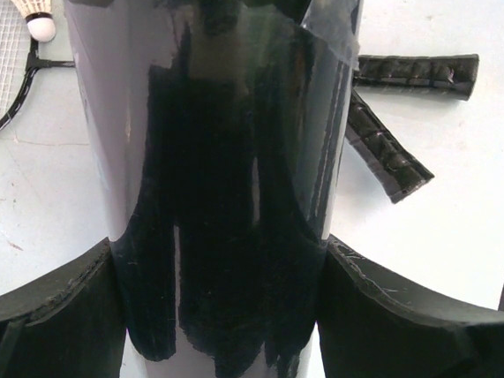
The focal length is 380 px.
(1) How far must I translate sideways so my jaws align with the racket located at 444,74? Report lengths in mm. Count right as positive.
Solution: +154
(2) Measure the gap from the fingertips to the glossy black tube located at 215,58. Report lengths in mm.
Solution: 91
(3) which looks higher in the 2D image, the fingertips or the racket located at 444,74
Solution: the racket located at 444,74
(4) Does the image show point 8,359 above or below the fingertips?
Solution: below
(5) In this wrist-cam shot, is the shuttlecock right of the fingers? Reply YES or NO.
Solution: NO
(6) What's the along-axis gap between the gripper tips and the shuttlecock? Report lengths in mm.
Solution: 314
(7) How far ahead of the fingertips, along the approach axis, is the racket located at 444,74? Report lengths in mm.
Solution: 147
